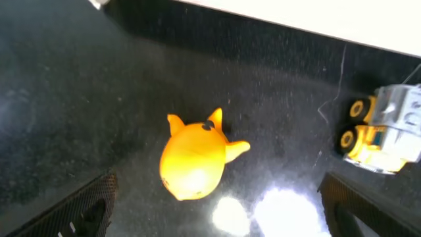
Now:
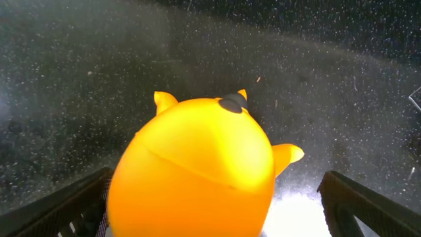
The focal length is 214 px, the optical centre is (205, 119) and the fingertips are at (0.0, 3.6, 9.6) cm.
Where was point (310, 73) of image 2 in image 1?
[260, 97]
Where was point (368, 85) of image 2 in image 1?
[295, 104]
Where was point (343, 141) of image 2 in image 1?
[281, 138]
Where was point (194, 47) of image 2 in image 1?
[188, 79]
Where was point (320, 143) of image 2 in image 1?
[268, 139]
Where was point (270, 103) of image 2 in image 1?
[237, 116]
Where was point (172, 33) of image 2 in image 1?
[174, 69]
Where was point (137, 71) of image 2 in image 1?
[152, 97]
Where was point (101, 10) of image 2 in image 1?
[125, 56]
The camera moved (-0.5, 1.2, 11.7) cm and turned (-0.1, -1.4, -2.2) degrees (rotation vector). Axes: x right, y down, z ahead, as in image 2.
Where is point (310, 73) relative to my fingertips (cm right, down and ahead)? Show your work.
Match in image 1: (260, 97)
Lens distortion: small
Corrected for the turn = (260, 97) rotated by (0.1, 1.4, 2.2) degrees = (266, 99)
Parallax in x = 266 - 310 = -44 px
Pixels from centre = 266 - 205 = 61 px
Depth = (focal length * move right - pixels from centre * move ahead) / parallax = (214 * (-0.5) - 61 * 11.7) / (-44) = (-107 - 713.7) / (-44) = -820.7 / (-44) = 18.7 cm
Right of the camera = (x - centre x) * depth / focal length = (310 - 205) * 18.7 / 214 = 9.2 cm
Down from the camera = (y - centre y) * depth / focal length = (73 - 119) * 18.7 / 214 = -4.0 cm
Offset = (right, down, depth) - fingertips = (9.2, -4.0, 18.7) - (0.0, 3.6, 9.6) = (9.2, -7.6, 9.1) cm
Between the fingers? no
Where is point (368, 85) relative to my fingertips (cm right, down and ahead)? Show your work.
Match in image 1: (295, 104)
Lens distortion: small
Corrected for the turn = (295, 104) rotated by (0.1, 1.4, 2.2) degrees = (302, 107)
Parallax in x = 302 - 368 = -66 px
Pixels from centre = 302 - 205 = 97 px
Depth = (focal length * move right - pixels from centre * move ahead) / parallax = (214 * (-0.5) - 97 * 11.7) / (-66) = (-107 - 1134.9) / (-66) = -1241.9 / (-66) = 18.8 cm
Right of the camera ≈ 14.5 cm
Down from the camera ≈ -3.0 cm
Offset = (right, down, depth) - fingertips = (14.5, -3.0, 18.8) - (0.0, 3.6, 9.6) = (14.5, -6.6, 9.2) cm
Between the fingers? no
